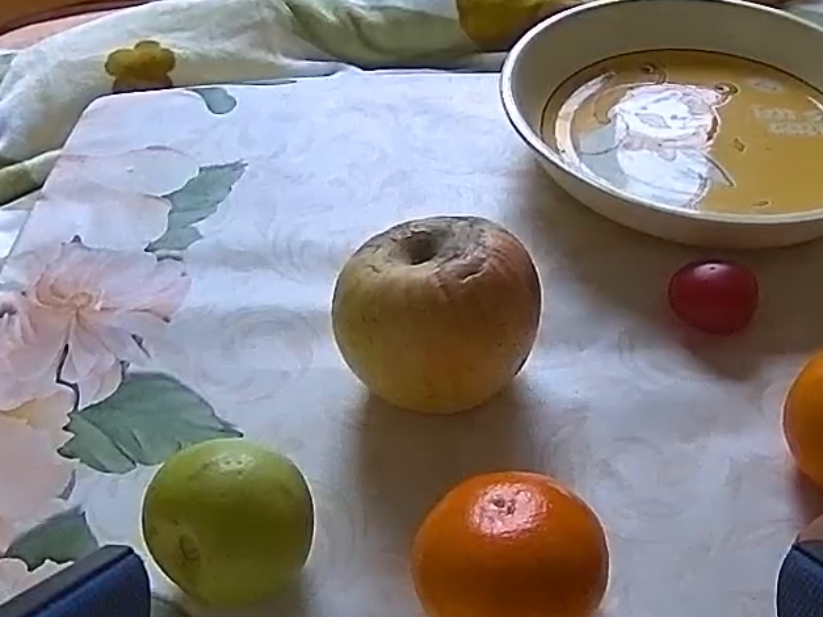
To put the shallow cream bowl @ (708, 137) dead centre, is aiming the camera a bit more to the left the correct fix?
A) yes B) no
B)

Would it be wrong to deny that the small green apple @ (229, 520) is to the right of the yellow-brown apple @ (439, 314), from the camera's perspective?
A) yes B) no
B)

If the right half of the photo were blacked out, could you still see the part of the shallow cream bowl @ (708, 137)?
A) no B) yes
A)

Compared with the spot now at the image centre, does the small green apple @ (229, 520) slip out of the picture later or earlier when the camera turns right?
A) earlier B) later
A)

